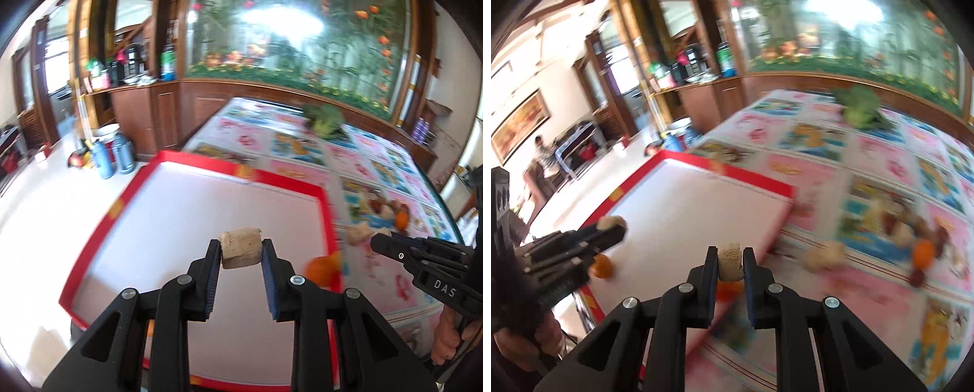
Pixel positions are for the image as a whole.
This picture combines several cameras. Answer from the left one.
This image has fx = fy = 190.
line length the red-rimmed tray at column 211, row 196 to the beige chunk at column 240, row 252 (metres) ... 0.143
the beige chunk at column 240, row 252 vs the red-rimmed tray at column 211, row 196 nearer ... beige chunk
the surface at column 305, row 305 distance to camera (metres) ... 0.059
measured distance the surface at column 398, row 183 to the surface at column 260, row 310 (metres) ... 0.470
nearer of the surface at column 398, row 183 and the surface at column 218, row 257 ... surface at column 218, row 257
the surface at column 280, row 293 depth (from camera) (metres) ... 0.071
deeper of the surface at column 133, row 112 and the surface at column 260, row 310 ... surface at column 133, row 112
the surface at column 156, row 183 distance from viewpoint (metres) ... 0.243
